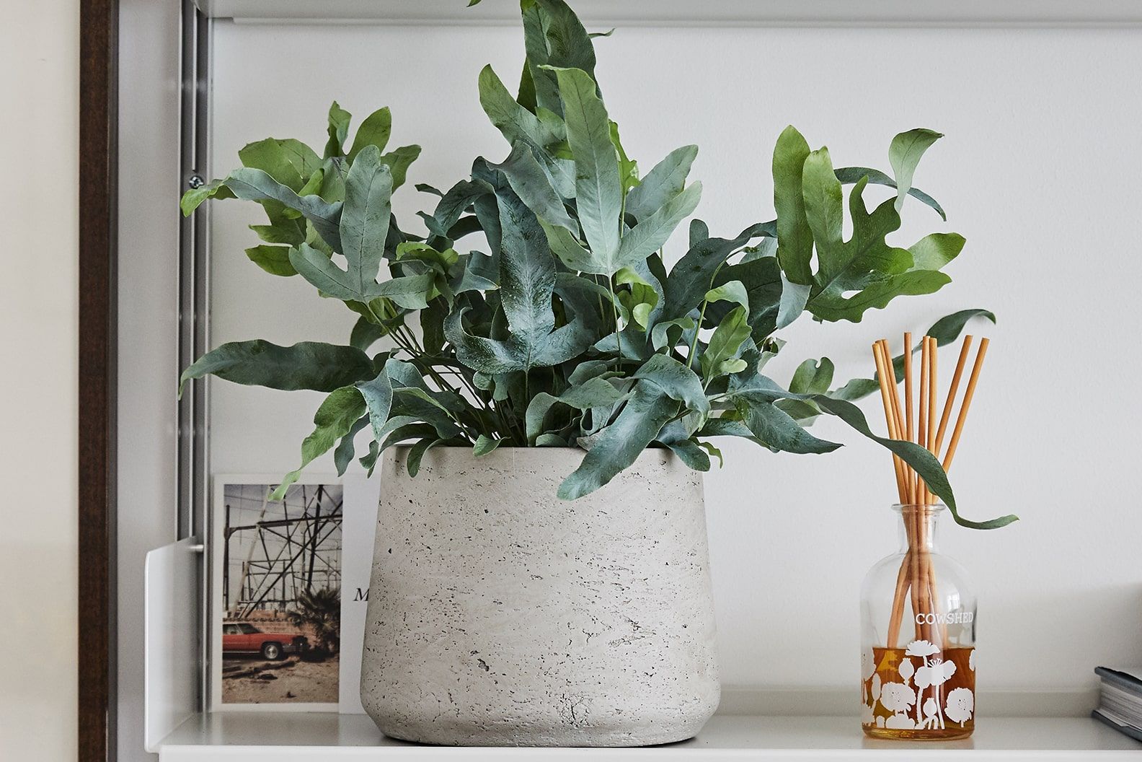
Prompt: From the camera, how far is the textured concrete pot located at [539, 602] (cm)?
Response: 75.2

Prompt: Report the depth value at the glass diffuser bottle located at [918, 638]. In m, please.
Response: 0.810

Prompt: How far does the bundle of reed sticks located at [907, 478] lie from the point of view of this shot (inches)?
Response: 32.7

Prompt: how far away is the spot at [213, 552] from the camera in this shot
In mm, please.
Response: 914

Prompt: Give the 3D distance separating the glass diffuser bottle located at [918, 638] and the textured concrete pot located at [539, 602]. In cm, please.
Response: 20.9

